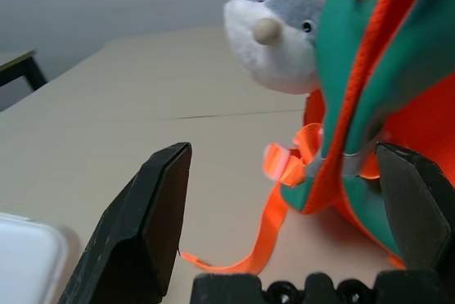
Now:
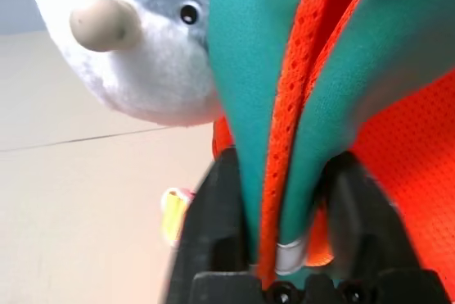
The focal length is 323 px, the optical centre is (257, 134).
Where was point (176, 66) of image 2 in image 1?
[297, 54]
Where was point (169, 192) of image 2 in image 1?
[270, 145]
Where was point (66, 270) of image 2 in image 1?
[188, 199]
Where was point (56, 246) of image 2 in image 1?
hidden
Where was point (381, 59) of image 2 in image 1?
[404, 50]
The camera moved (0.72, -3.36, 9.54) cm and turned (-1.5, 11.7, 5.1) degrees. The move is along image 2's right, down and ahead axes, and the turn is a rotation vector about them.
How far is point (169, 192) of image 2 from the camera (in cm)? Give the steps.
In image 1: (270, 145)
Lens distortion: small
Corrected for the turn = (270, 145) rotated by (1.5, -11.7, -5.1) degrees = (204, 138)
Parallax in y = 138 - 192 = -54 px
Pixels from centre = 138 - 134 = 4 px
Depth = (focal length * move down - pixels from centre * move ahead) / parallax = (323 * (-3.36) - 4 * 9.54) / (-54) = (-1085.28 - 38.16) / (-54) = -1123.44 / (-54) = 20.8 cm
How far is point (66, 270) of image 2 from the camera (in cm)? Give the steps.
In image 1: (188, 199)
Lens distortion: small
Corrected for the turn = (188, 199) rotated by (1.5, -11.7, -5.1) degrees = (122, 203)
Parallax in y = 203 - 270 = -67 px
Pixels from centre = 203 - 134 = 69 px
Depth = (focal length * move down - pixels from centre * move ahead) / parallax = (323 * (-3.36) - 69 * 9.54) / (-67) = (-1085.28 - 658.26) / (-67) = -1743.54 / (-67) = 26.0 cm
